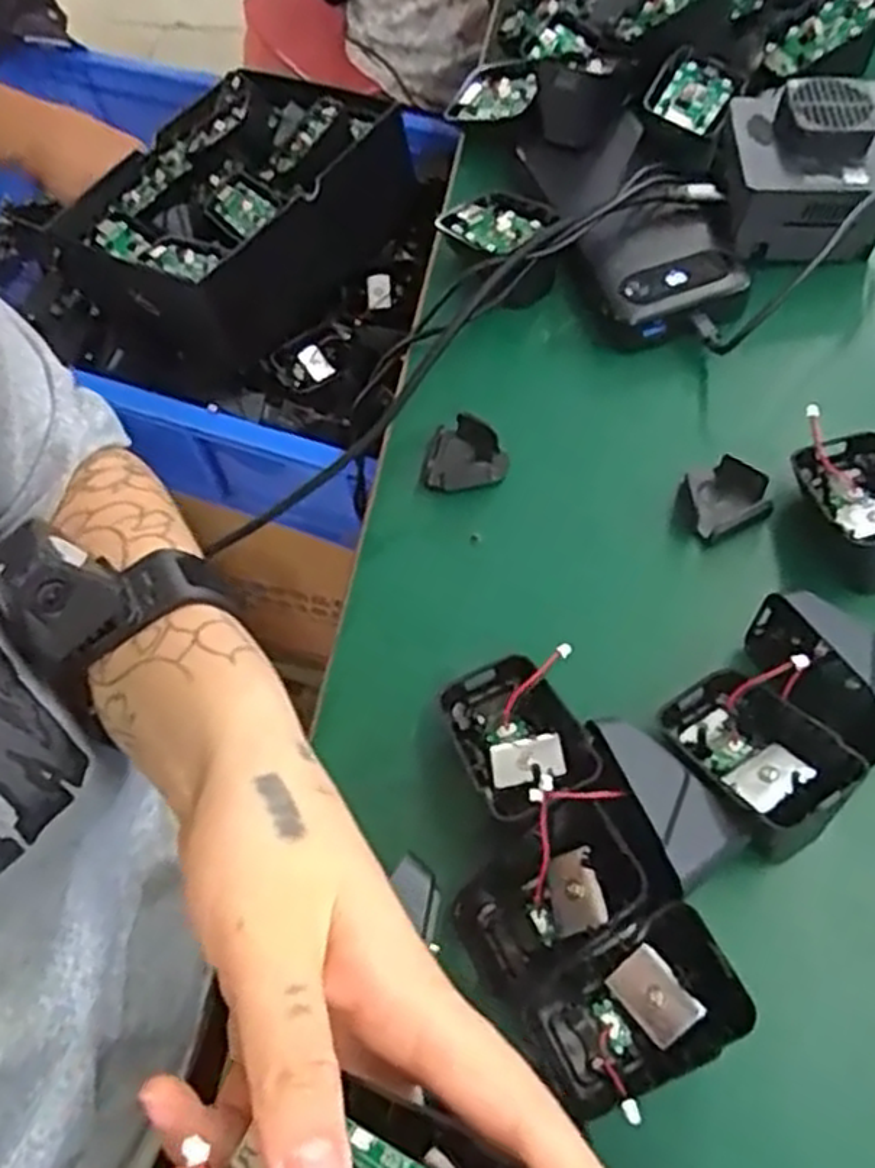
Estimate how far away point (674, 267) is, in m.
0.460
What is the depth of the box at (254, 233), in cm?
76.2
